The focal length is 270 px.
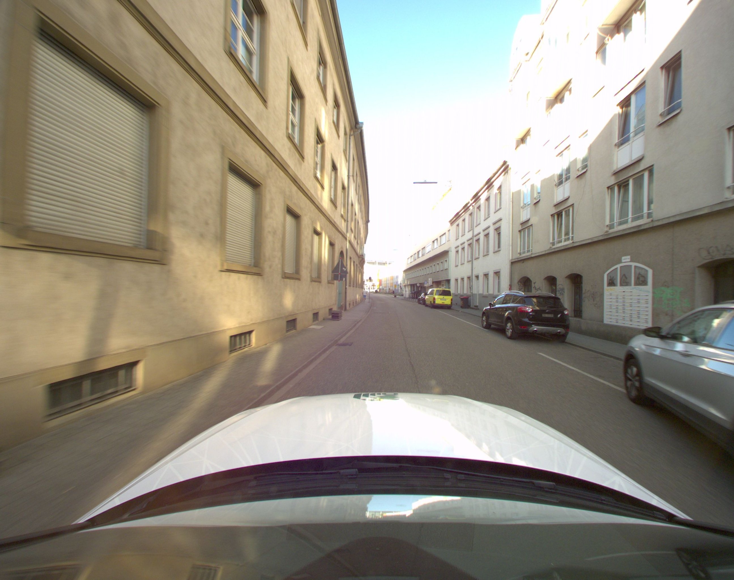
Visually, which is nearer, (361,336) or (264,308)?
(264,308)

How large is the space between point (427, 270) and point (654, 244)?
3607 centimetres

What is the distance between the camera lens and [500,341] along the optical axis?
8876 mm

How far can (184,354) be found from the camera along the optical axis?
448cm

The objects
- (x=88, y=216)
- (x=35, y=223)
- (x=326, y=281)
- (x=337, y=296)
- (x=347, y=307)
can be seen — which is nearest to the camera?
(x=35, y=223)

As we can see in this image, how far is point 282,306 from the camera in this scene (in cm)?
833

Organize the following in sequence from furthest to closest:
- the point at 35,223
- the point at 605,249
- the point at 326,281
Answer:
the point at 326,281 → the point at 605,249 → the point at 35,223

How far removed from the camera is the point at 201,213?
4.84 m

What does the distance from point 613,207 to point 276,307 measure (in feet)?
37.8

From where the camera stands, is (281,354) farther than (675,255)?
No

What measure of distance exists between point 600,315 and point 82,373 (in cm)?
1308

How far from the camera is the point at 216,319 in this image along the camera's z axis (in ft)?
17.3

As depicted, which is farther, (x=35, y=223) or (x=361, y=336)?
(x=361, y=336)

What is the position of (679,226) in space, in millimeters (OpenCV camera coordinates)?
(7843, -1567, 7007)

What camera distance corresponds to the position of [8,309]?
8.08ft

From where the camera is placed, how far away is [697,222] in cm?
659

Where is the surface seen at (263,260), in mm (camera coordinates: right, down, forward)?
(-2761, -684, 6967)

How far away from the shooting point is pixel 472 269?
977 inches

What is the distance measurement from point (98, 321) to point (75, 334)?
0.83ft

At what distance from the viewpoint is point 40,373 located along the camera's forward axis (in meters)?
2.68

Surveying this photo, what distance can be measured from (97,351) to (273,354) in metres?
3.23

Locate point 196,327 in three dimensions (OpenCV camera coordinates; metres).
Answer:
(-3.03, 0.67, 4.74)

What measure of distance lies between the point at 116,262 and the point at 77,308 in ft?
2.20
